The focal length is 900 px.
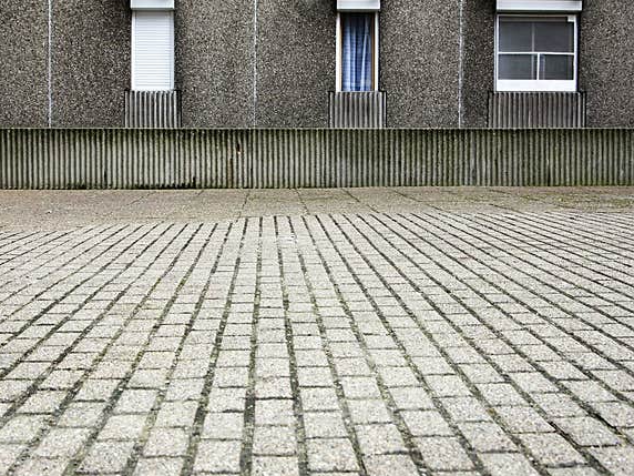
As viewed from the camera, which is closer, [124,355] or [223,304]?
[124,355]

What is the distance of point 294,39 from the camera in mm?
21404

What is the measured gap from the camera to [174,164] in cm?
1948

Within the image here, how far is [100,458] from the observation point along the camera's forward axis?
3271mm

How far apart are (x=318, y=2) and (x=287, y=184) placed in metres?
4.85

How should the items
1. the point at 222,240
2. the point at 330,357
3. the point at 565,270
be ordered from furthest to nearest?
the point at 222,240, the point at 565,270, the point at 330,357

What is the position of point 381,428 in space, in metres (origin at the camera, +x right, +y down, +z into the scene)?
(0.26, 0.77, 3.65)

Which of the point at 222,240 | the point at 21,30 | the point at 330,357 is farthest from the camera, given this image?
the point at 21,30

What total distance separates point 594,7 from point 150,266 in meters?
17.5

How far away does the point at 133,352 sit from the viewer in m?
4.88

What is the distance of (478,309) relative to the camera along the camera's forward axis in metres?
6.10

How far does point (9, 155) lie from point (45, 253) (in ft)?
36.6

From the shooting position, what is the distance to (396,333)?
5372 millimetres

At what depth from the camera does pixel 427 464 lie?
326 centimetres

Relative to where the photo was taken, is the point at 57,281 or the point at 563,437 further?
the point at 57,281

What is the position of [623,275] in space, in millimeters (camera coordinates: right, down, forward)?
(2516, 308, 7521)

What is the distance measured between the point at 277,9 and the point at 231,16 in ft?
3.70

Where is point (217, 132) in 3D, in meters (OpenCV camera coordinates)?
(-2.18, -2.31, 19.53)

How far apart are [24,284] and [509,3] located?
17.4 meters

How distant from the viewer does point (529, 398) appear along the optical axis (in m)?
4.08

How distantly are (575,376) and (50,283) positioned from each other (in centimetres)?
424

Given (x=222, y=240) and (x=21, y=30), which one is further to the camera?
(x=21, y=30)

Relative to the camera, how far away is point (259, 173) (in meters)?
19.6
